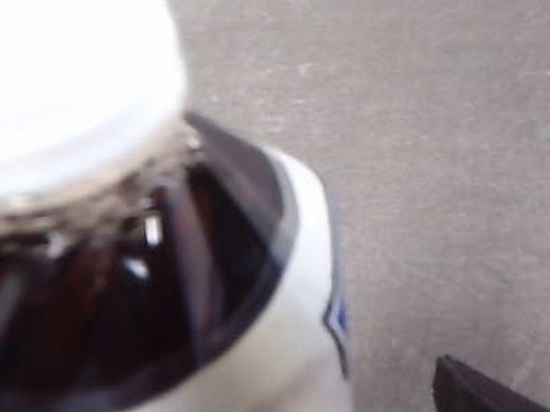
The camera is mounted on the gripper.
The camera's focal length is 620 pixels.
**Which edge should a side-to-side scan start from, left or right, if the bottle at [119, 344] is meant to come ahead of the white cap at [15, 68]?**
right

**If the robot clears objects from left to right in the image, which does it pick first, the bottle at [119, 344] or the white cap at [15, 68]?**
the white cap

